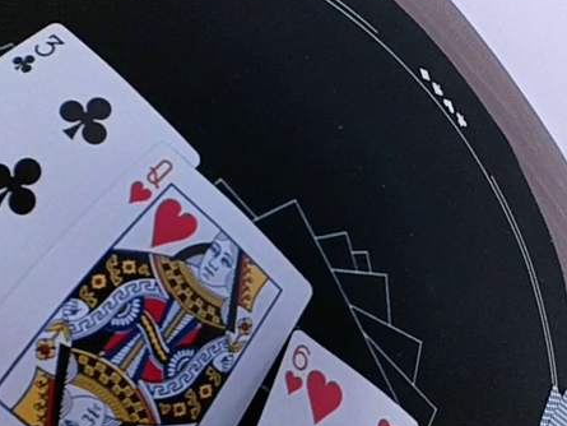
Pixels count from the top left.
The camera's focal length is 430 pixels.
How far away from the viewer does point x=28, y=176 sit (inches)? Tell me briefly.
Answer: Point x=28, y=176 appears at a camera distance of 3.6 in.
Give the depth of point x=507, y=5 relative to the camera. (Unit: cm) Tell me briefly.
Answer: From where the picture was taken, point x=507, y=5 is about 28.9 cm away.
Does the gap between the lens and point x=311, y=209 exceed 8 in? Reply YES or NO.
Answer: NO
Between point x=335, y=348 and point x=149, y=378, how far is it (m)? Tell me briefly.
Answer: The vector from point x=149, y=378 to point x=335, y=348 has a length of 0.057 m.
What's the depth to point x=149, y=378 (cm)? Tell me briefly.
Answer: The camera is separated from point x=149, y=378 by 9.1 cm.
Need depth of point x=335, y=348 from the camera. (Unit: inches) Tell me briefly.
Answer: The range from the camera to point x=335, y=348 is 4.9 in.
